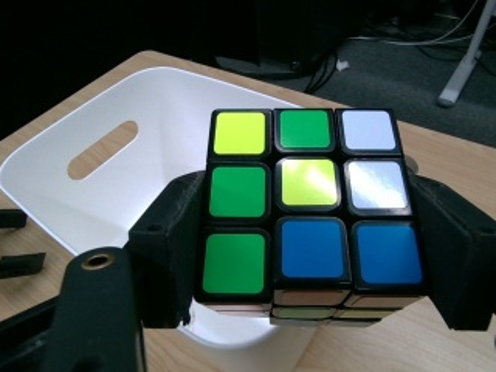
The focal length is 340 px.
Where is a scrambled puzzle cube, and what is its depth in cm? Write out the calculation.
Location: (310, 205)
Edges: (202, 217), (414, 217)
Span in the image = 414 - 202 = 212 px
Real span: about 5.5 cm
Depth = focal length * real span / span in the image = 340 * 5.5 / 212 = 8.8 cm
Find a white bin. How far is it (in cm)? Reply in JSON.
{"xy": [42, 146], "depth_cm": 28.2}
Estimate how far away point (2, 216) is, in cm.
38.2
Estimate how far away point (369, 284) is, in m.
0.079
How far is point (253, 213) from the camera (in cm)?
8.8
